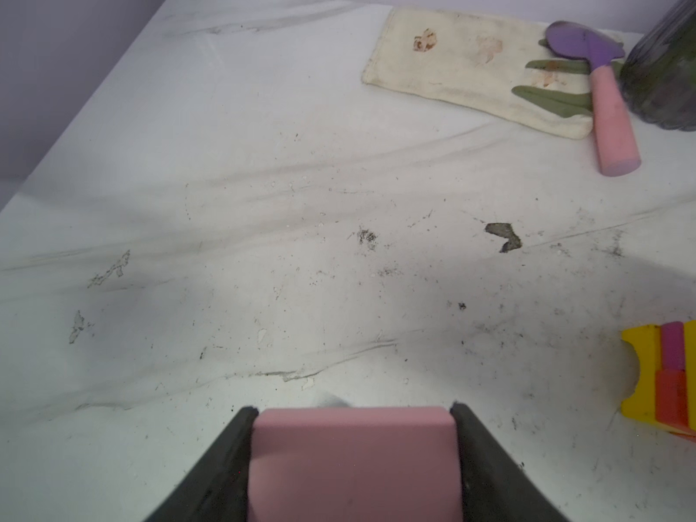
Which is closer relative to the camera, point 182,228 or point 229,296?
point 229,296

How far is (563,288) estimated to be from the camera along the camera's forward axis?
237 millimetres

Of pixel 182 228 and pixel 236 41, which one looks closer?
pixel 182 228

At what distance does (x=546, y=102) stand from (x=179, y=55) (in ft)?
1.490

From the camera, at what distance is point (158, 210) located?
31.0cm

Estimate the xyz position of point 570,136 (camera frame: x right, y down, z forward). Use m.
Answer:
(0.216, -0.113, 0.278)

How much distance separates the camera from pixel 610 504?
0.191 meters

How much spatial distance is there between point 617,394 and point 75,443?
0.416 m

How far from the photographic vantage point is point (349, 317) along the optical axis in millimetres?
249

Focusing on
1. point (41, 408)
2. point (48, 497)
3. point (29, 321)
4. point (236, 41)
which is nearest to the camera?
point (48, 497)

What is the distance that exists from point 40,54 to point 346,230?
44.0 cm

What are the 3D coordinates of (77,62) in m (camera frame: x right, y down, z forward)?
(-0.362, -0.249, 0.391)

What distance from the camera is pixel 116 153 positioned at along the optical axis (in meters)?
0.346

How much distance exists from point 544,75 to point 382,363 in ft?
1.043

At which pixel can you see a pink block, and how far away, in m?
(353, 456), 0.078 m

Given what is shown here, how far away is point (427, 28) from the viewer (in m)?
0.340

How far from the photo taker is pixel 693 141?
0.265 m

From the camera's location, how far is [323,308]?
0.255 m
